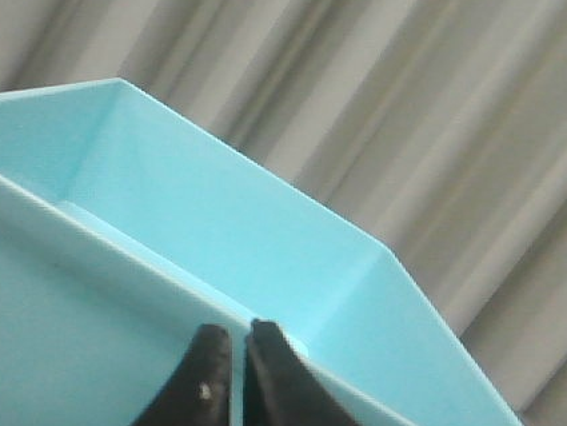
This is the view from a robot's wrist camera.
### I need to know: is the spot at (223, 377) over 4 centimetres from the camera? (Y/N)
Y

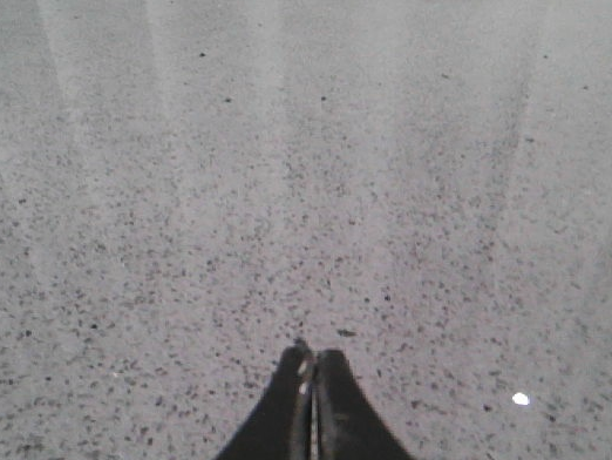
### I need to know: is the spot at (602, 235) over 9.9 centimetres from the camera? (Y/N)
Y

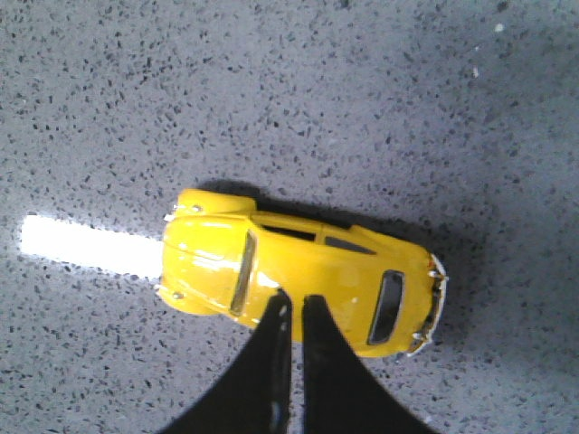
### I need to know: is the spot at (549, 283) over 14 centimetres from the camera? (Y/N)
Y

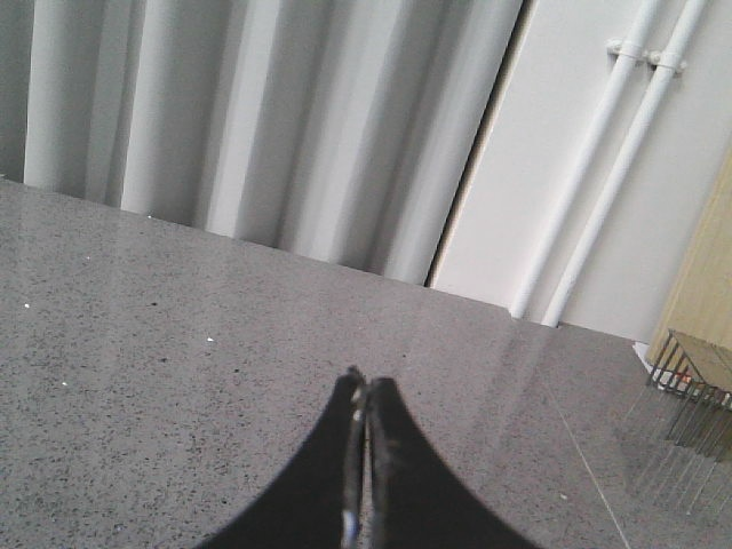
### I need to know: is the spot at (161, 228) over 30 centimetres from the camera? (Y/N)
Y

